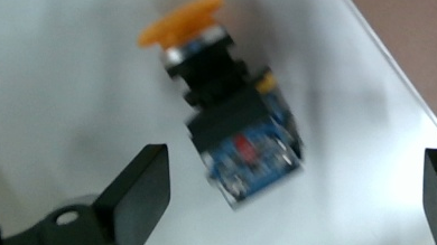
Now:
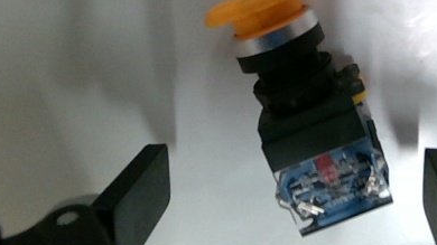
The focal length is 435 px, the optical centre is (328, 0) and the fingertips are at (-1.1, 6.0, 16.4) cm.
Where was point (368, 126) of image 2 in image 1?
[271, 110]
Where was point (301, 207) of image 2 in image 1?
[230, 185]
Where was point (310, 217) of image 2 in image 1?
[239, 193]
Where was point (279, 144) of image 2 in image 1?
[205, 134]
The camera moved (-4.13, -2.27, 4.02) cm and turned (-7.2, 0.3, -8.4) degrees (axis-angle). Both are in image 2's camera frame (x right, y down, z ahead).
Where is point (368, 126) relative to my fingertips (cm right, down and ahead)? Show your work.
Same point in image 1: (271, 110)
Lens distortion: small
With the camera's turn undone = (271, 110) rotated by (7.2, -0.3, 8.4) degrees = (259, 44)
Parallax in x = 259 - 368 = -109 px
Pixels from centre = 259 - 328 = -69 px
Depth = (focal length * move right - pixels from centre * move ahead) / parallax = (435 * (-4.13) - (-69) * 4.02) / (-109) = (-1796.55 - (-277.38)) / (-109) = -1519.17 / (-109) = 13.9 cm
Right of the camera = (x - centre x) * depth / focal length = (368 - 328) * 13.9 / 435 = 1.3 cm
Down from the camera = (y - centre y) * depth / focal length = (126 - 0) * 13.9 / 435 = 4.0 cm
Offset = (right, down, depth) - fingertips = (1.3, 4.0, 13.9) - (-1.1, 6.0, 16.4) = (2.4, -2.0, -2.5) cm
Between the fingers? no
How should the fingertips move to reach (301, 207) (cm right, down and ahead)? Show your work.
Same point in image 1: (230, 185)
Lens distortion: small
With the camera's turn undone = (230, 185) rotated by (7.2, -0.3, 8.4) degrees = (211, 108)
Parallax in y = 108 - 207 = -99 px
Pixels from centre = 108 - 0 = 108 px
Depth = (focal length * move down - pixels from centre * move ahead) / parallax = (435 * (-2.27) - 108 * 4.02) / (-99) = (-987.45 - 434.16) / (-99) = -1421.61 / (-99) = 14.4 cm
Right of the camera = (x - centre x) * depth / focal length = (301 - 328) * 14.4 / 435 = -0.9 cm
Down from the camera = (y - centre y) * depth / focal length = (207 - 0) * 14.4 / 435 = 6.9 cm
Offset = (right, down, depth) - fingertips = (-0.9, 6.9, 14.4) - (-1.1, 6.0, 16.4) = (0.2, 0.9, -2.0) cm
Between the fingers? yes
